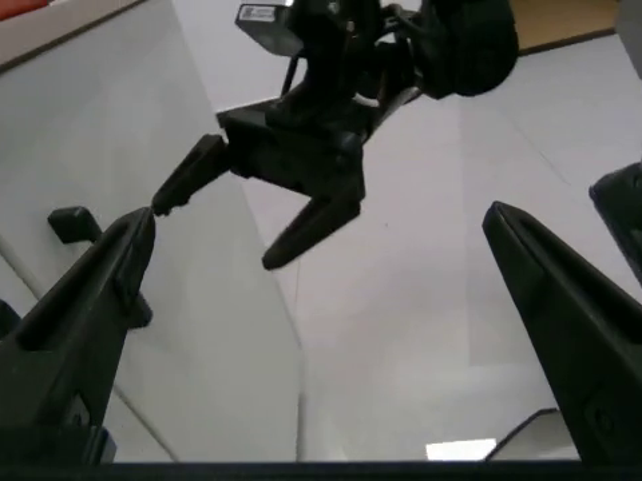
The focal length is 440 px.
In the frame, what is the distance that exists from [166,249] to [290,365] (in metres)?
0.449

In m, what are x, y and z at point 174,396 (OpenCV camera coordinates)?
(-0.136, 0.144, 0.393)

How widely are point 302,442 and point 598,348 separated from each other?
814 mm

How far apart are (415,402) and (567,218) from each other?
2.200 ft

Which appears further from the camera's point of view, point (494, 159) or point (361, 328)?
point (494, 159)

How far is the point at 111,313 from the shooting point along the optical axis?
96 millimetres

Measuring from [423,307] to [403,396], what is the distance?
0.220m

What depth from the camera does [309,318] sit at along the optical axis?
1042 mm

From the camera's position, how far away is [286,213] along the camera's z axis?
156.6cm

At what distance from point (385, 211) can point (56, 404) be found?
1.254m

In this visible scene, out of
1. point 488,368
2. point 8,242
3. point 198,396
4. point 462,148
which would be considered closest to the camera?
point 8,242

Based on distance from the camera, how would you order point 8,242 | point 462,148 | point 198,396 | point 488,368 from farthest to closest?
point 462,148 > point 488,368 > point 198,396 > point 8,242

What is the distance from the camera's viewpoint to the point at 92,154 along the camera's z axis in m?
0.333

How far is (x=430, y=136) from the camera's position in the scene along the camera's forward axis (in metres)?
1.583

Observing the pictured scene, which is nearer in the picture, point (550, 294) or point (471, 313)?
point (550, 294)

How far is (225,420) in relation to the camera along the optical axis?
495 mm

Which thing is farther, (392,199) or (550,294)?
(392,199)

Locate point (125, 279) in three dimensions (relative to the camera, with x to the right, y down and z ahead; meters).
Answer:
(-0.047, 0.009, 0.102)

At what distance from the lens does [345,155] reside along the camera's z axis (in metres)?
0.275

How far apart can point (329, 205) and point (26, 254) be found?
19.0 centimetres

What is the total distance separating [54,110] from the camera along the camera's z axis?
0.968 ft

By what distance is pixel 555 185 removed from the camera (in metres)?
1.278

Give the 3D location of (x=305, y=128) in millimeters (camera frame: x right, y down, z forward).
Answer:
(-11, -73, 288)
